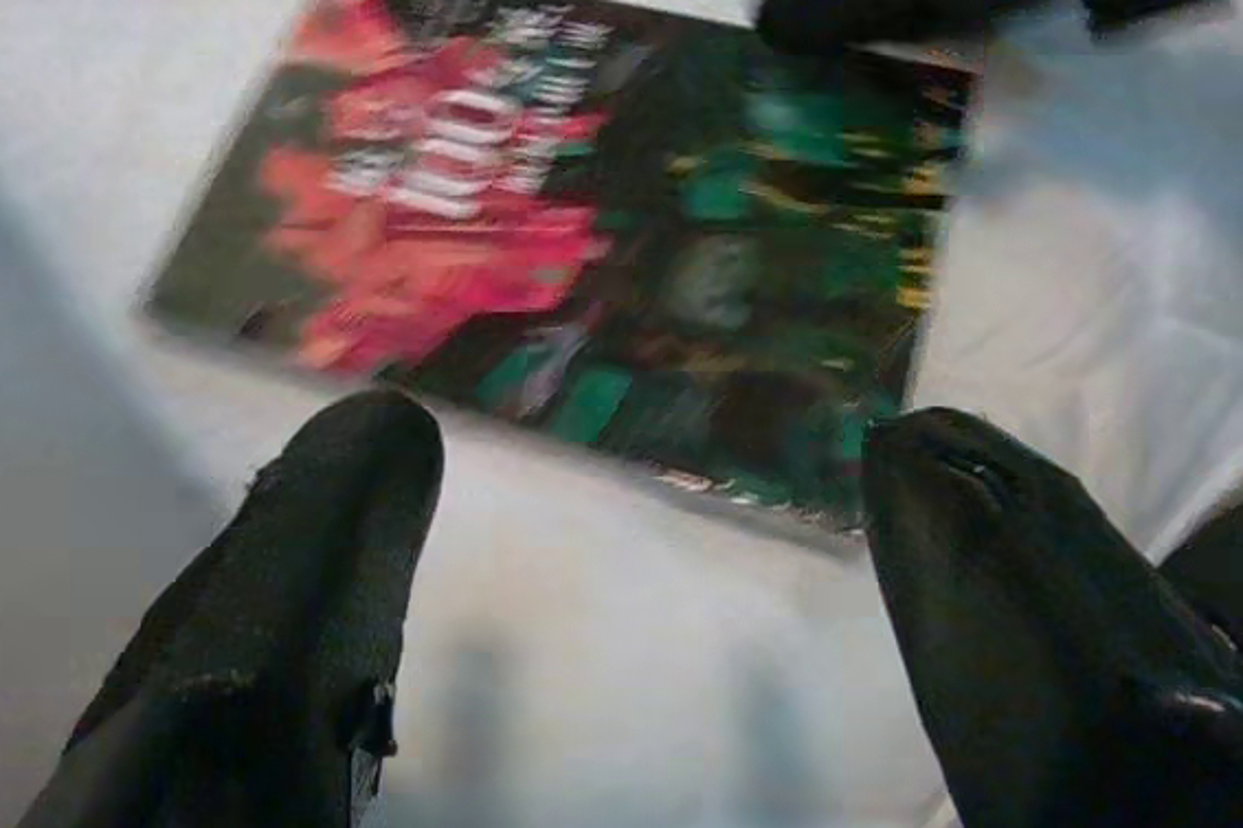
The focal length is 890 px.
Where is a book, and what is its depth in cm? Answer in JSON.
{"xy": [618, 229], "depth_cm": 23.6}
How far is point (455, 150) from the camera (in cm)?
25.2
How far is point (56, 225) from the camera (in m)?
0.254
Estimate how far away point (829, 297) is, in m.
0.224
